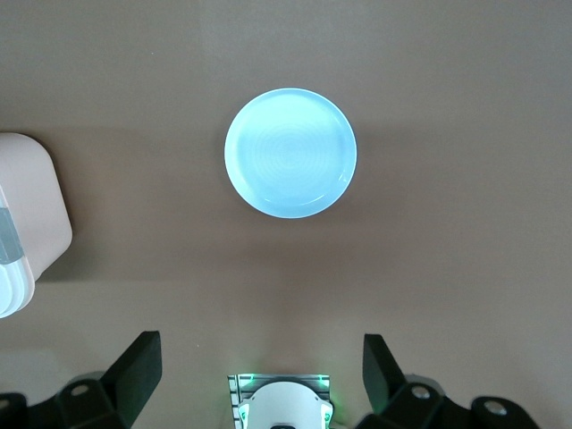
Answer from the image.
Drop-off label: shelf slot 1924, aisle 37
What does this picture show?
A robot gripper's dark jaws are seen from above a greyish-brown surface holding a round light blue dish, with a rounded white object partly in view at the left edge.

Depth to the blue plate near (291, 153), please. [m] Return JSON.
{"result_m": 0.497}

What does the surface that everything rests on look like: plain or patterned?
The surface is a plain greyish-brown with no printed pattern.

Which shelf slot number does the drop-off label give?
The drop-off label gives shelf slot 1924.

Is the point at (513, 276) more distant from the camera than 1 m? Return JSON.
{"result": false}

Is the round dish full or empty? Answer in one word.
Empty

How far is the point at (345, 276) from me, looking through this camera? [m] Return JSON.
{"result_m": 0.577}

